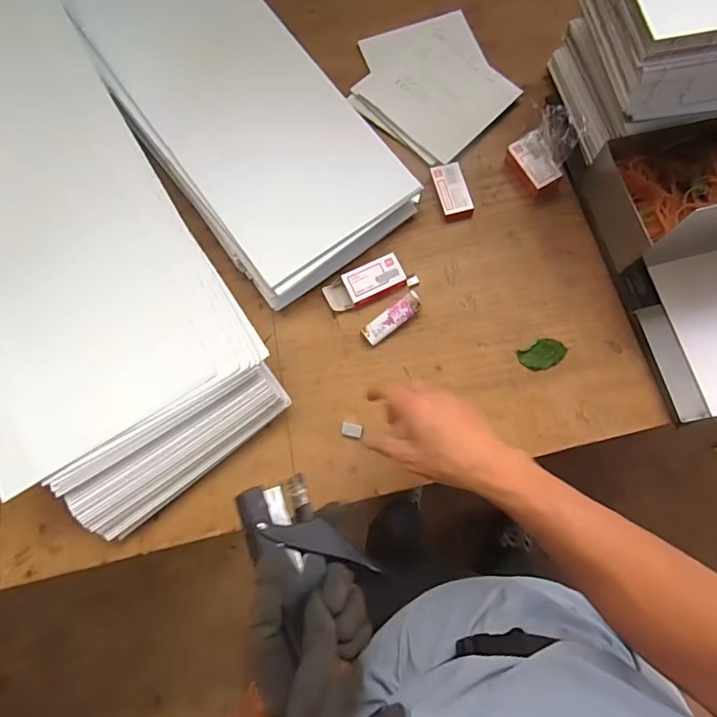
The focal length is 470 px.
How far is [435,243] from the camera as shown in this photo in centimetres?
54.9

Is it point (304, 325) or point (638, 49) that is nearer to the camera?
point (638, 49)

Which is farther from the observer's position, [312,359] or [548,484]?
[312,359]

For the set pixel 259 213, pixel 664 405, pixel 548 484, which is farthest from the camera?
pixel 259 213

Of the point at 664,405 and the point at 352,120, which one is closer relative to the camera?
the point at 664,405

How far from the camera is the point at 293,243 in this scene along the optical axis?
54.0 centimetres

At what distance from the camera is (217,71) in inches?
22.59

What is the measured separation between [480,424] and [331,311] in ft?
0.759

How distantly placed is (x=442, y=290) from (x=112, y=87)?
0.462m

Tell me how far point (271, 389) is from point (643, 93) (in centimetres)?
47.2

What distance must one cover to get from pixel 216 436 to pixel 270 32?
0.501m

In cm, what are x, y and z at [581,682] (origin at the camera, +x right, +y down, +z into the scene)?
(15.7, 22.2, 33.4)

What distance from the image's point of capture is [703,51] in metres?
0.354

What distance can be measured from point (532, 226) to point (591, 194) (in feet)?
0.255

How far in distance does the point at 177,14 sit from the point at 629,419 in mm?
738

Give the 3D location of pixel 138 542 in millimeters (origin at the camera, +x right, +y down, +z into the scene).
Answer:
(-218, 181, 531)

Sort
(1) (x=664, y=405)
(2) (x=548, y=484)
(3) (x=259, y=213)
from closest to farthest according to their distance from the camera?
(2) (x=548, y=484) < (1) (x=664, y=405) < (3) (x=259, y=213)

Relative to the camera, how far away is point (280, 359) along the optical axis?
54.8cm

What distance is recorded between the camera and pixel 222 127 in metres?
0.572

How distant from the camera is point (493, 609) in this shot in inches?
16.58

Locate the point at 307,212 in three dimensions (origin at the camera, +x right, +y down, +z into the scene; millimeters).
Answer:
(-58, -177, 550)

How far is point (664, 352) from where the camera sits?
47.9cm

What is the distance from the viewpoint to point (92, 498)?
1.644 ft
